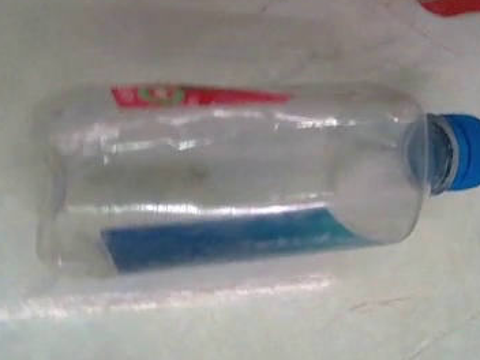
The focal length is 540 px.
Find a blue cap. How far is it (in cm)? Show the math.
Position in the image: (475, 141)
Edges: (468, 115), (474, 186)
Size in the image = √((474 − 468)² + (186 − 115)²) = 71 px
Physical size ≈ 2.7 cm
Distance = focal length × physical size ÷ size in the image = 540 × 2.7 ÷ 71 = 20.5 cm
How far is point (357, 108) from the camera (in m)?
0.16
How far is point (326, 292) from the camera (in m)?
0.23
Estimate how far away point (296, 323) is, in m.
0.23
